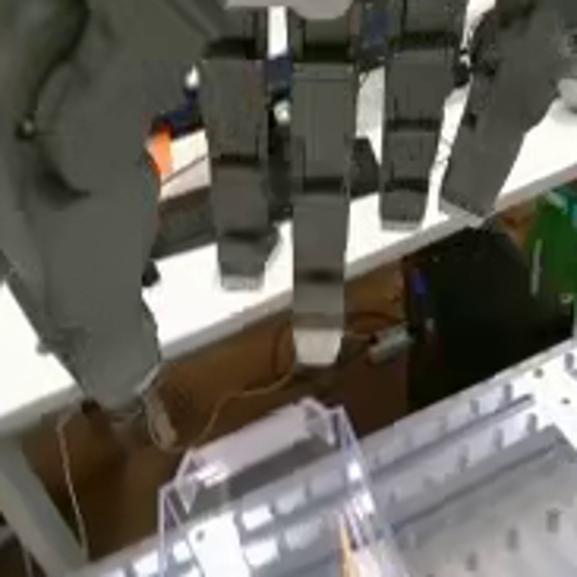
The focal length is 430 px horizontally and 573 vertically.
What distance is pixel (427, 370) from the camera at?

The camera is 1.235 metres from pixel (427, 370).

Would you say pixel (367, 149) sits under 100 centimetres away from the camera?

yes

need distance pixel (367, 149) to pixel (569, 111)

Roughly 0.338 metres.

